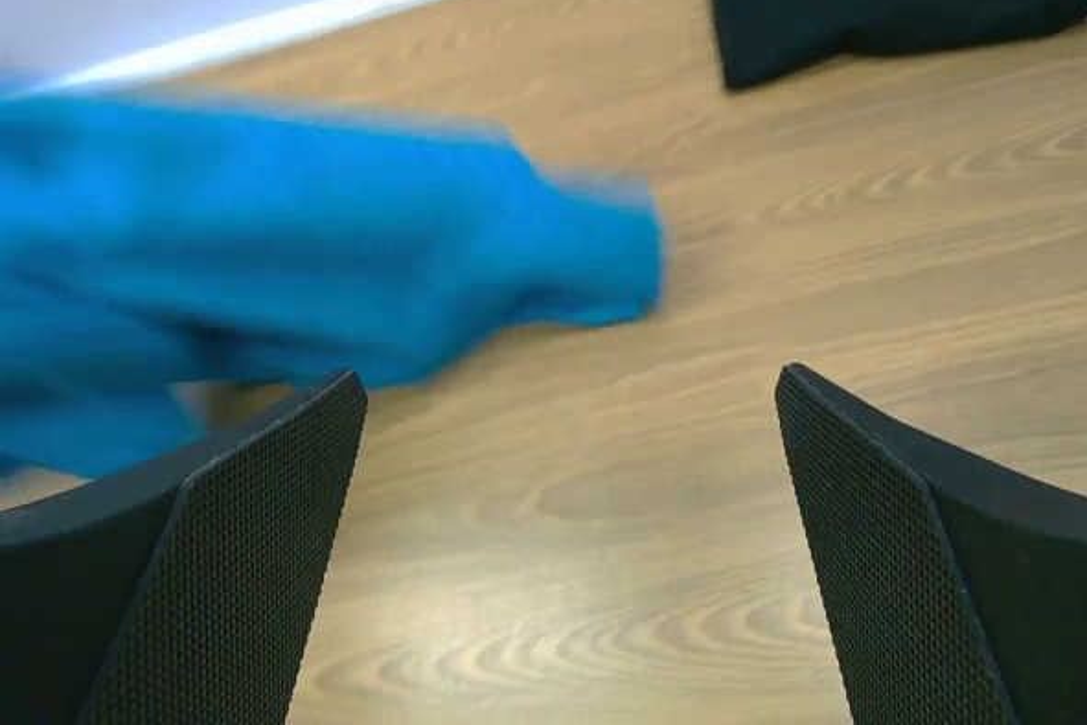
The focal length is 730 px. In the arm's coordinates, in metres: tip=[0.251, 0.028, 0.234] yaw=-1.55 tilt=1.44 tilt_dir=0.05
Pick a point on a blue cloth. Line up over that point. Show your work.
Blue cloth: at (186, 241)
Where the gripper would land: (701, 583)
Offset right in the image ~ -0.191 m
Offset up in the image ~ 0.120 m
Image right, in the arm's axes = (cos(yaw), sin(yaw)) = (cos(-1.55), sin(-1.55)) = (0.021, -1.000)
Image up, in the arm's axes = (-sin(yaw), cos(yaw)) = (1.000, 0.021)
Move = offset right * image right + offset up * image up = -0.191 * (0.021, -1.000) + 0.120 * (1.000, 0.021) = (0.116, 0.194) m
Goal = tip + move = (0.251, 0.028) + (0.116, 0.194) = (0.367, 0.222) m
Distance to move = sqrt(0.116**2 + 0.194**2) = 0.226 m
Lined up before the move (within 0.02 m)? 0.226 >= 0.02, so no
